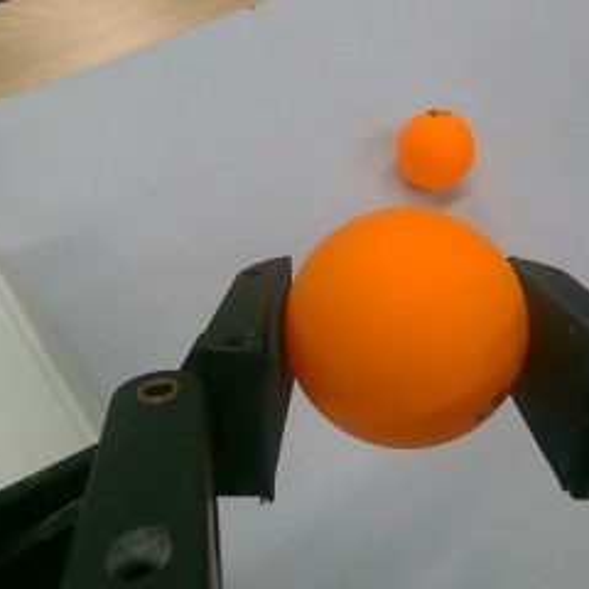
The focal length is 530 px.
For a two-finger grasp, how wide is the orange ball seen at [435, 141]? [cm] Roughly is fine. Digits only.
Answer: 4
Give me the depth of the orange ball seen at [435, 141]. [cm] Roughly is fine. Digits only.
Answer: 26
